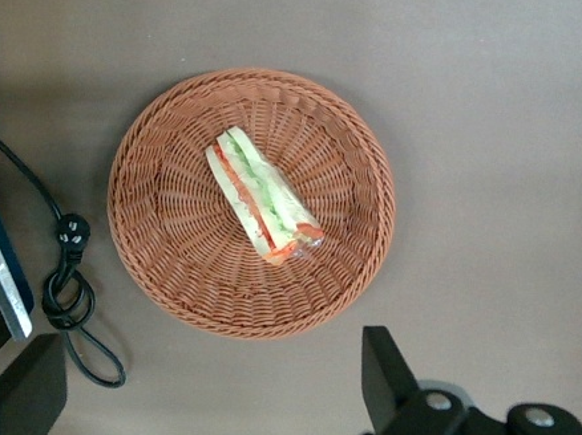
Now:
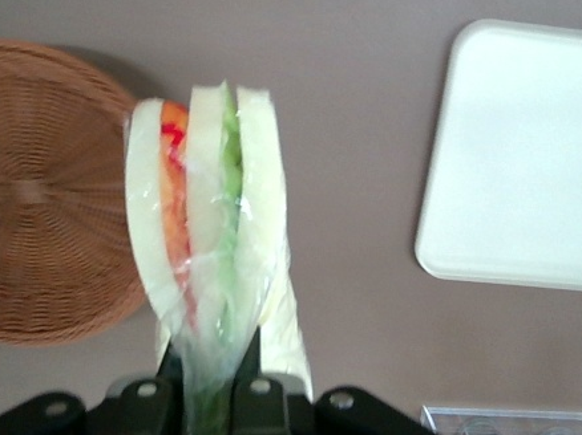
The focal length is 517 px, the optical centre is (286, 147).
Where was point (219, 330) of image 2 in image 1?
moved
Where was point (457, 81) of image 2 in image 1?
out of view
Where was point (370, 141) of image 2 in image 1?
[554, 142]
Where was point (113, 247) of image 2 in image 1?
[324, 249]
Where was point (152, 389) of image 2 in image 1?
on the gripper
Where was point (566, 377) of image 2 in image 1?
out of view
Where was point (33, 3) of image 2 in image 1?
[256, 33]
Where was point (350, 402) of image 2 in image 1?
on the gripper
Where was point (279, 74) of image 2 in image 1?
[472, 85]
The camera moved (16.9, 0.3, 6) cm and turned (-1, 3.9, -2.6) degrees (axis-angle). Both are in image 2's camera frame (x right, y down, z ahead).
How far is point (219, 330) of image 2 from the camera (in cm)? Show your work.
Same point in image 1: it moved, so can't triangulate
Depth ≈ 12.9 cm
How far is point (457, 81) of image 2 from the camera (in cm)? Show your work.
Same point in image 1: out of view, so can't triangulate
Depth ≈ 50.0 cm
